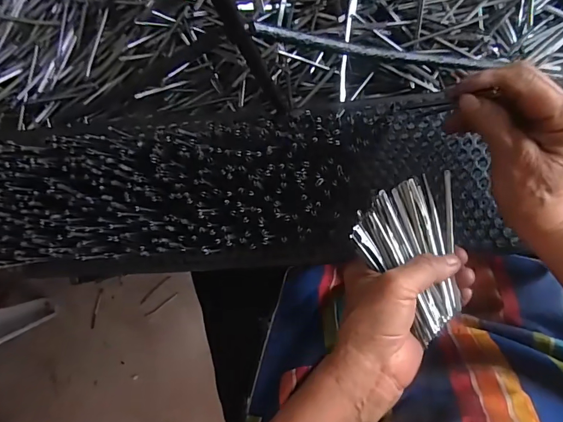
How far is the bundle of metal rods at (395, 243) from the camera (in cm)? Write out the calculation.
Endpoints: (410, 178), (424, 346)
Real span ≈ 12.9 cm
Apparent span = √((424 - 410)² + (346 - 178)²) = 169 px
Focal length ≈ 420 px
Distance from the camera = focal length × real span / apparent span = 420 × 12.9 / 169 = 32.1 cm
